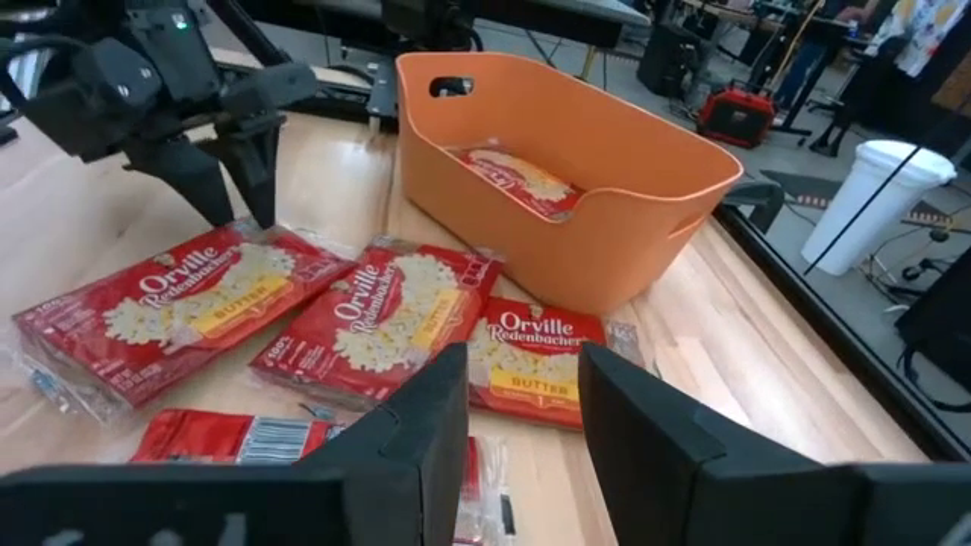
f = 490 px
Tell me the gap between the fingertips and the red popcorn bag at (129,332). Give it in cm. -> About 25.2 cm straight-line.
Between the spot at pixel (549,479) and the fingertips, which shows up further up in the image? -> The fingertips are further up in the image.
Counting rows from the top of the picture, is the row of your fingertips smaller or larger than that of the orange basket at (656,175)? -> The row number is larger for the fingertips.
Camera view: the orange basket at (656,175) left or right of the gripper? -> Going by the photo, right.
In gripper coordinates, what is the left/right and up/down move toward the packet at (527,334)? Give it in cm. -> Shift 1.9 cm right and 10.0 cm down.
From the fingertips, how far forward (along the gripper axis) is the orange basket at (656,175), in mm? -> 369 mm or so.
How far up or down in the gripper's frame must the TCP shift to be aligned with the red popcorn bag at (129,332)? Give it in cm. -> It's 6.5 cm down in the gripper's frame.
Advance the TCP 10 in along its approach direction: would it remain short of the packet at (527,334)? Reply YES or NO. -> NO
